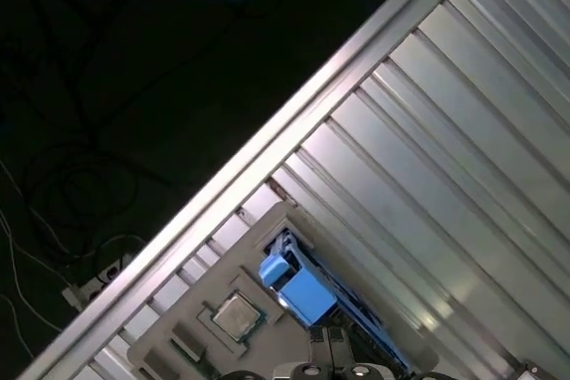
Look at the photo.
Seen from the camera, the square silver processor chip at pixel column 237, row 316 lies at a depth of 35.0 centimetres.
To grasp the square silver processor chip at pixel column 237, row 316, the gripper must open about 3.5 centimetres.
